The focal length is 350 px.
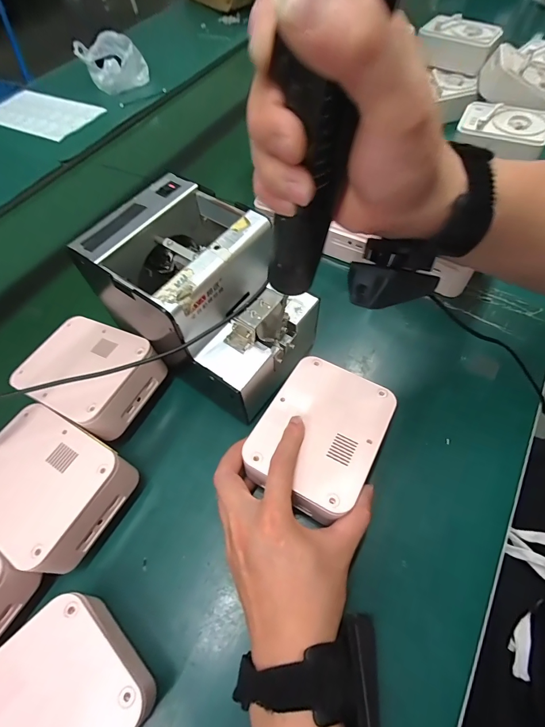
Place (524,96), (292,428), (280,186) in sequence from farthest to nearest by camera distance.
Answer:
1. (524,96)
2. (292,428)
3. (280,186)

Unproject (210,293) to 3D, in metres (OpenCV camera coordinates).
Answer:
(-0.049, -0.056, 0.279)

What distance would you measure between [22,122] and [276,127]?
0.950 metres

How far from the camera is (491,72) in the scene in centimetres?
55.7

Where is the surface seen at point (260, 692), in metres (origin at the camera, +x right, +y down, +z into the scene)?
(-0.007, 0.195, 0.208)

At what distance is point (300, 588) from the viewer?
22.2 centimetres

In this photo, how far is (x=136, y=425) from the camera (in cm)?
35.4

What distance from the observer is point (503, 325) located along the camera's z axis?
40.4cm

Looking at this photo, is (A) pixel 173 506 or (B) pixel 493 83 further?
(B) pixel 493 83

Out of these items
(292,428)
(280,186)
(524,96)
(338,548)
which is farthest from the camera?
(524,96)

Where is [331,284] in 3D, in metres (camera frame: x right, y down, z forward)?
(0.075, -0.101, 0.445)

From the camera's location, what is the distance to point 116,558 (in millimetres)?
300

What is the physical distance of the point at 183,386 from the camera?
382 mm

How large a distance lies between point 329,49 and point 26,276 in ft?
1.696

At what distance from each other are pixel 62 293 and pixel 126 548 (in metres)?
0.340

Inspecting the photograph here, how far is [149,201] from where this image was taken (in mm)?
311

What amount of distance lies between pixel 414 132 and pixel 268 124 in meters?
0.062

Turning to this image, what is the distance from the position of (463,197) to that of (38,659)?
1.261 ft

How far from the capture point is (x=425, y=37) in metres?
0.610

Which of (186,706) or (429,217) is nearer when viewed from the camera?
(429,217)

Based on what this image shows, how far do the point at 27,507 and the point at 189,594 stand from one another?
14.8 cm

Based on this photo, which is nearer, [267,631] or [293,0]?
[293,0]

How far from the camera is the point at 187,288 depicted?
0.261 metres
